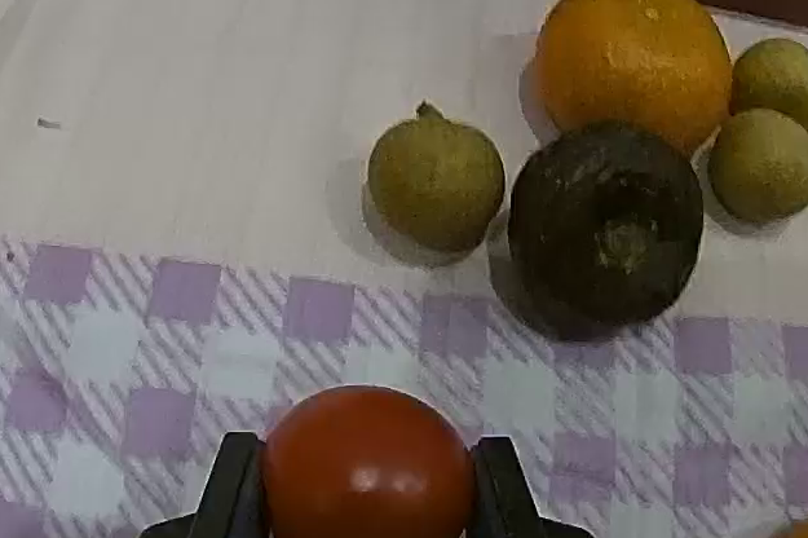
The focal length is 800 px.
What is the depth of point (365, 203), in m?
0.16
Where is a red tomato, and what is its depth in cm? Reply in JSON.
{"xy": [370, 480], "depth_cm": 10.4}
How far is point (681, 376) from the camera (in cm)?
14.3
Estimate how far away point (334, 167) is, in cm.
15.9
